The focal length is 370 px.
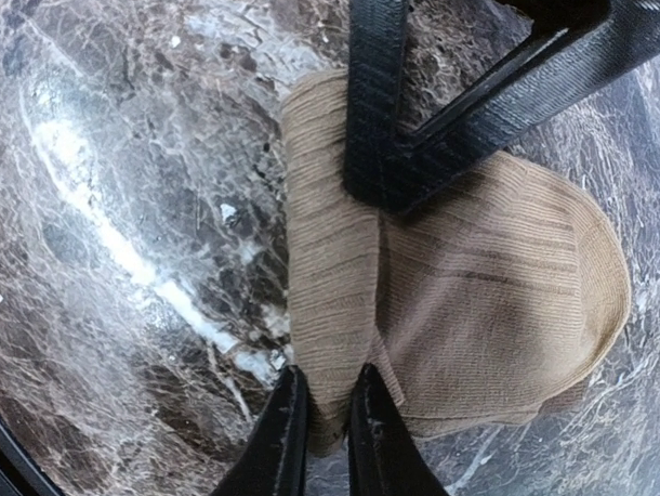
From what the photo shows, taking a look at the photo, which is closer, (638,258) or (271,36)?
(271,36)

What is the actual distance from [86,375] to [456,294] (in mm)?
105

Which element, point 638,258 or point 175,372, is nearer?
point 175,372

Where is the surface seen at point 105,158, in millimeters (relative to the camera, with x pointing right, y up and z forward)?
(-56, 23, 80)

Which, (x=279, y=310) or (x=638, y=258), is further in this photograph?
(x=638, y=258)

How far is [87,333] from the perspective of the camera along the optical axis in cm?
8.2

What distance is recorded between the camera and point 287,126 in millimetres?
85

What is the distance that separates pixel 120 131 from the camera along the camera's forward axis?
0.08 metres

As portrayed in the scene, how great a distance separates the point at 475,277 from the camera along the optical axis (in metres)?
0.10

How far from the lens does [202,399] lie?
0.09 m

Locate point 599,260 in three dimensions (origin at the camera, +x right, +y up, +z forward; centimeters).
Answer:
(9.4, -0.4, 10.6)

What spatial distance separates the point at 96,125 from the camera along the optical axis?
78mm

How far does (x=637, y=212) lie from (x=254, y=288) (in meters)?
0.17

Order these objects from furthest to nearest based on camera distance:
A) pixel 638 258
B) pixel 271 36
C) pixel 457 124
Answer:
pixel 638 258 > pixel 271 36 > pixel 457 124

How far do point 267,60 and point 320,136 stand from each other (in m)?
0.03

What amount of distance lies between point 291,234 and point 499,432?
0.11 meters

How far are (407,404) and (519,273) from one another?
50mm

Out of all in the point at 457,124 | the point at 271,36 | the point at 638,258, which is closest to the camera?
the point at 457,124

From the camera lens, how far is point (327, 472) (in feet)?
0.34

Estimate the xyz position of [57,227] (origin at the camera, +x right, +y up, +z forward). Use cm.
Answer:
(-7.0, 0.5, 7.8)

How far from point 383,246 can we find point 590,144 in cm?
10.1

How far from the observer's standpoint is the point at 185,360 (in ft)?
0.29

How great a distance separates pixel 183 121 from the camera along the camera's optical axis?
0.274ft
